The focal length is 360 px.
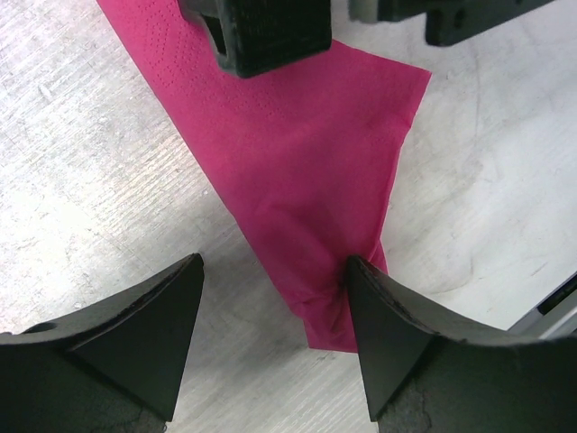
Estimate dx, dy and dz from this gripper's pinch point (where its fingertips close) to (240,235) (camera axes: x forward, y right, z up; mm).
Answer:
(5, -15, 10)

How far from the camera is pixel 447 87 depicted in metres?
0.16

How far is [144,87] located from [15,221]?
0.245 ft

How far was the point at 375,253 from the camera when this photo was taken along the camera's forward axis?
0.16 meters

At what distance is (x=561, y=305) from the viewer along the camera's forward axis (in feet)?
0.64

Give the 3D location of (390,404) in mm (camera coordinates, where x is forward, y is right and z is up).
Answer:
(87, 26, -46)

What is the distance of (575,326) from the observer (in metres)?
0.19

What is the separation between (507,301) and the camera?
0.585 feet

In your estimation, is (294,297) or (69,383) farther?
(294,297)

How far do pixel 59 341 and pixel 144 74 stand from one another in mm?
112

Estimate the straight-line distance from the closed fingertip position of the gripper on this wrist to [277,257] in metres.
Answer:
0.002

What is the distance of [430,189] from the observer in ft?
0.54

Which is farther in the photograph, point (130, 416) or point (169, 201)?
point (169, 201)

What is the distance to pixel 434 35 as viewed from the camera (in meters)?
0.06

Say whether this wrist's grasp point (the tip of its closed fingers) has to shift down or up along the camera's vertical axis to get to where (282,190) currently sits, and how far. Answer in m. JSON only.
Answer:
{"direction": "up", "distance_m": 0.029}

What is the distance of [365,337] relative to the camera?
0.12 m

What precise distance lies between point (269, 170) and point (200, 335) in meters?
0.08

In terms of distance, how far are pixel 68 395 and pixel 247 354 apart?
107mm

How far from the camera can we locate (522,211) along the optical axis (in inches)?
6.81

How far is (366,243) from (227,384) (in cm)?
9.1

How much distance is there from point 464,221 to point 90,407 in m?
0.16

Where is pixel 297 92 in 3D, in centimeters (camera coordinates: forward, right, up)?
(13.9, 0.4, 5.0)

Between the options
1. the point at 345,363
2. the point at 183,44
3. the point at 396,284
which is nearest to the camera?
the point at 396,284

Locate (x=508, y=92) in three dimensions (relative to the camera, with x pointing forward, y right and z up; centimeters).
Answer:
(16.4, 10.4, 6.0)

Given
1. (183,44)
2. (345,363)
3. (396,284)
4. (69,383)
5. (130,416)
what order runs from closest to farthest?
(69,383), (130,416), (396,284), (183,44), (345,363)

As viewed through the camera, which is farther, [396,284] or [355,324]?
[355,324]

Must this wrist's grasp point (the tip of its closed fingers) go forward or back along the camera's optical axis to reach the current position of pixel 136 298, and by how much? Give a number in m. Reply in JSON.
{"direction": "back", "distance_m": 0.055}
